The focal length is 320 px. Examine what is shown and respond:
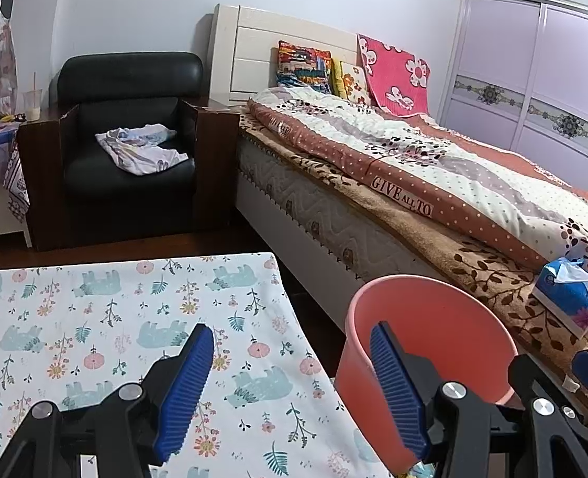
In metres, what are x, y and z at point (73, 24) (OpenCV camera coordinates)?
(-1.203, -1.184, 1.157)

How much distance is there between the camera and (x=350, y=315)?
1.100 ft

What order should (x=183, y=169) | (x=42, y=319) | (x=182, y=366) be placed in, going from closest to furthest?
(x=182, y=366)
(x=42, y=319)
(x=183, y=169)

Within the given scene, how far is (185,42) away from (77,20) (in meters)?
0.682

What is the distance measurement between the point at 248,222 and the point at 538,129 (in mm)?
2492

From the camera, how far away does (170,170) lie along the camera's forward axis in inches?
46.38

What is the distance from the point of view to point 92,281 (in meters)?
0.349

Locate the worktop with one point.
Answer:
(34, 327)

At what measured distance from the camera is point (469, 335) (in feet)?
1.299

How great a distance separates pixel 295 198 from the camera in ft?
3.378

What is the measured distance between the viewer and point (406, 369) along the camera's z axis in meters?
0.088

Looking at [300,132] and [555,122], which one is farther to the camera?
[555,122]

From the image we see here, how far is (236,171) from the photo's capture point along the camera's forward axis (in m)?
1.373

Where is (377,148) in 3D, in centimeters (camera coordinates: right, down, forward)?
(24.8, -27.0, 91.9)

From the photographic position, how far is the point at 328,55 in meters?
1.844

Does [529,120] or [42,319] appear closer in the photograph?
[42,319]

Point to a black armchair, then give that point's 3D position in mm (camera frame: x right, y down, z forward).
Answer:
(129,144), at (-678, -394, 1168)

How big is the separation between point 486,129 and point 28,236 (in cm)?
343.2

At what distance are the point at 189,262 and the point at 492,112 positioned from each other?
304.2cm
